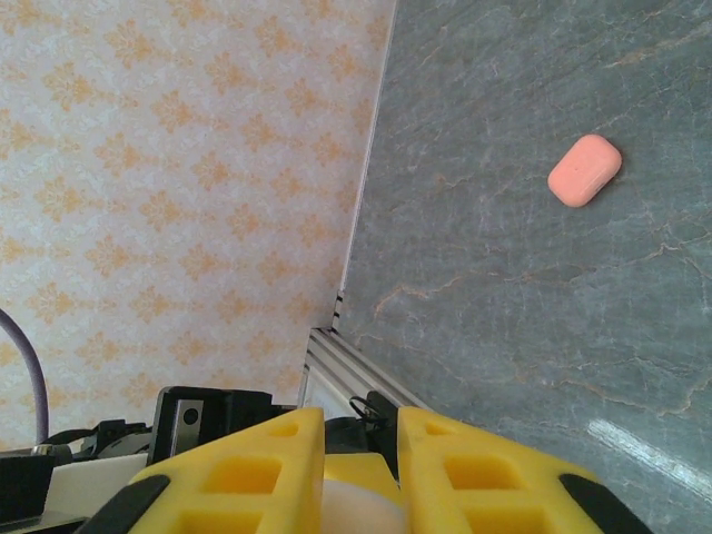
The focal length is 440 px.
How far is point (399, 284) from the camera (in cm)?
60.3
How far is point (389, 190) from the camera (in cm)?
63.8
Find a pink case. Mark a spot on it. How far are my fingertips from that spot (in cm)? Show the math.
Where the fingertips would meet: pixel (362, 426), depth ~ 9.3 cm
Pink case: pixel (592, 161), depth ~ 36.5 cm
Forward = object depth - fingertip depth = 36.5 - 9.3 = 27.2 cm
Right of the fingertips ~ 19.6 cm
Down from the fingertips ~ -12.1 cm
Straight-line distance = sqrt(forward**2 + right**2 + down**2) = sqrt(27.2**2 + 19.6**2 + (-12.1)**2) = 35.6 cm
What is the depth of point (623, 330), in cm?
35.3
